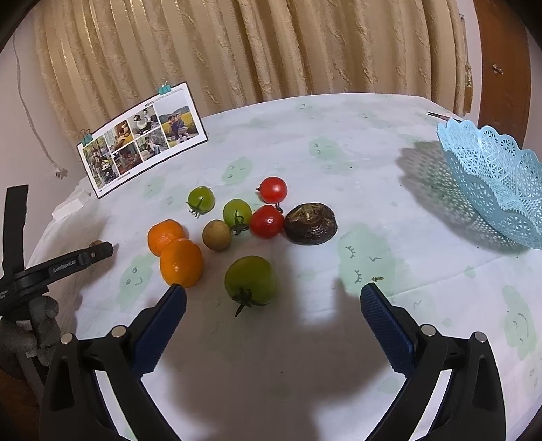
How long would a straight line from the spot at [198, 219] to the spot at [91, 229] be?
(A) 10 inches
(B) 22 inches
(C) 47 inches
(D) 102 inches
(A)
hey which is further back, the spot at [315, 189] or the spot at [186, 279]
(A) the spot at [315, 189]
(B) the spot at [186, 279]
(A)
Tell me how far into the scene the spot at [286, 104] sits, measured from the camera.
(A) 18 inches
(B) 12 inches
(A)
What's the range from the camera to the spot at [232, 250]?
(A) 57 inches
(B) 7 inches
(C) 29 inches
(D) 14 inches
(B)
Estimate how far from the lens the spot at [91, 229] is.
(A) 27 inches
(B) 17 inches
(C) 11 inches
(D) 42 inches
(C)
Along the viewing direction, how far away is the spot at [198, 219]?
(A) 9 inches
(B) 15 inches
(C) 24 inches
(A)
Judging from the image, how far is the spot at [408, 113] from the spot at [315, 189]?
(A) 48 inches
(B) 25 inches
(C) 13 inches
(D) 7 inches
(C)
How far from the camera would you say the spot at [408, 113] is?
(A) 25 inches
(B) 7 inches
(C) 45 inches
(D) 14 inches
(D)
